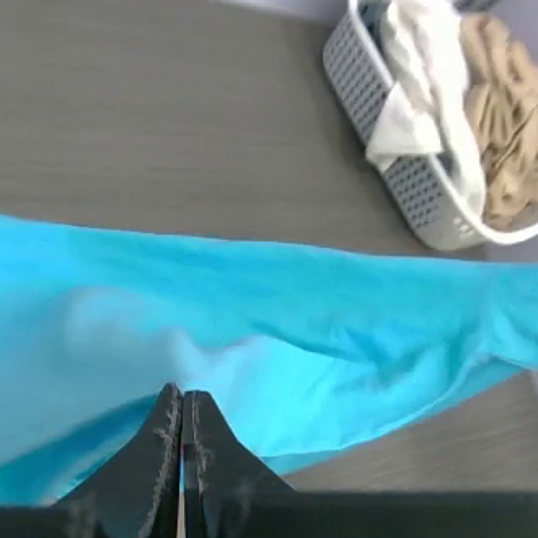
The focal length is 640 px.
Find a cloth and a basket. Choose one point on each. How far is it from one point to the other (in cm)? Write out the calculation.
Cloth: pixel (519, 132), depth ≈ 69.6 cm
Basket: pixel (436, 212), depth ≈ 71.0 cm
Gap in the image plane ≈ 12.3 cm
Depth gap = 71.0 - 69.6 = 1.4 cm
Distance = √(gap in the image plane² + depth gap²) = √(12.3² + 1.4²) = 12.4 cm
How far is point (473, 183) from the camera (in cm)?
67.1
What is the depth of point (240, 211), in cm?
63.4
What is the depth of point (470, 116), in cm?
67.1
